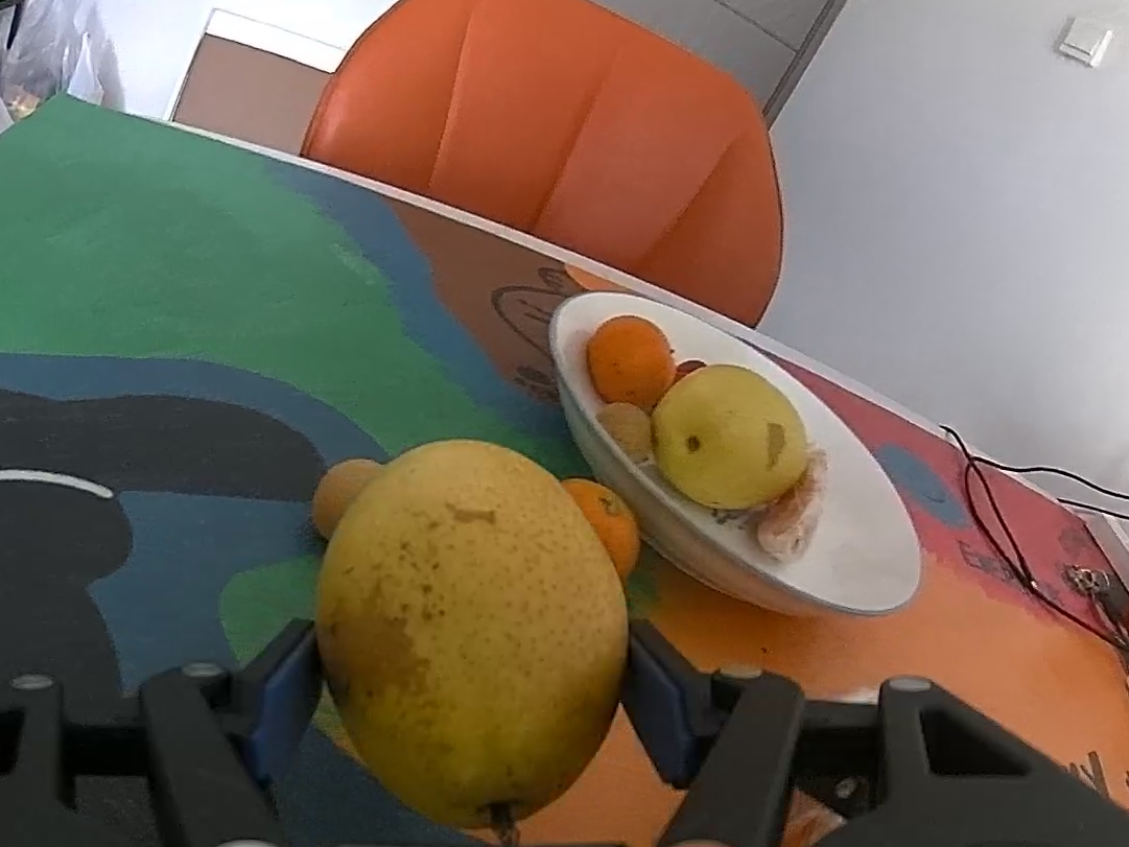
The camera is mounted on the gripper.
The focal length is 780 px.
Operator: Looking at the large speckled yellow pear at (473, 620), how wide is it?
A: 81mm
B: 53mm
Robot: B: 53mm
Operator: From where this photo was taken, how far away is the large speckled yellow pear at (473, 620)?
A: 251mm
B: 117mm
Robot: B: 117mm
